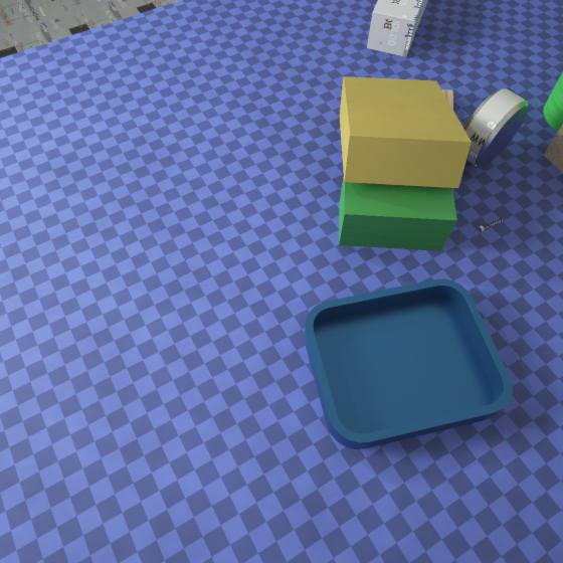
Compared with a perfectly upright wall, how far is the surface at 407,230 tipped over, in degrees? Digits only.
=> 0
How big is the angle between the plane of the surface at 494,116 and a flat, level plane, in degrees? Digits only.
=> 33
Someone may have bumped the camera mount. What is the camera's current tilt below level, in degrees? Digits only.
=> 60
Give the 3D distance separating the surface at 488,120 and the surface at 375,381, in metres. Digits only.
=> 0.31
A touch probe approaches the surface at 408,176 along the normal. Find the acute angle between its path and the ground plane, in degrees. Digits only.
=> 21
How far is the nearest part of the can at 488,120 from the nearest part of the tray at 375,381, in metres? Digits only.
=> 0.17
